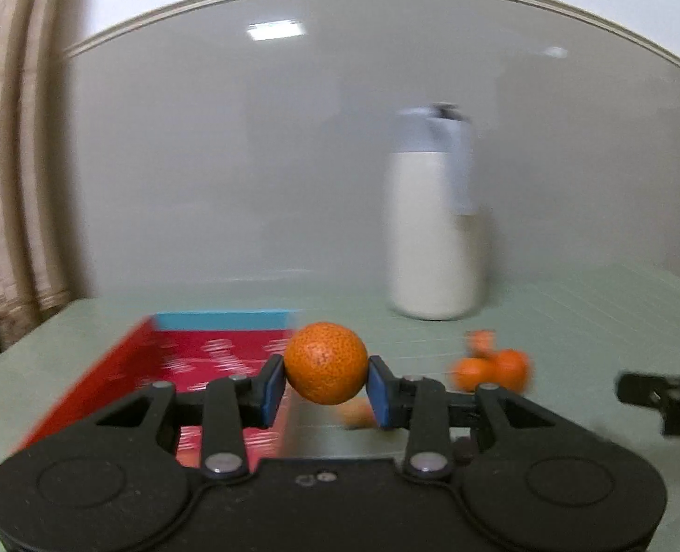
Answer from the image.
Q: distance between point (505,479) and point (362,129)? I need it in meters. roughly 0.531 m
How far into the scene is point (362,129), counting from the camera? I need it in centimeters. It's roughly 51.1 cm from the lens.
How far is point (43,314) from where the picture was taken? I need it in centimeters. 50.5 cm or so.
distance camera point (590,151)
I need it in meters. I'd say 0.498 m.
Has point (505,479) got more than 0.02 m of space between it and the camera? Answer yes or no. yes
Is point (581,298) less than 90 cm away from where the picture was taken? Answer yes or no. yes
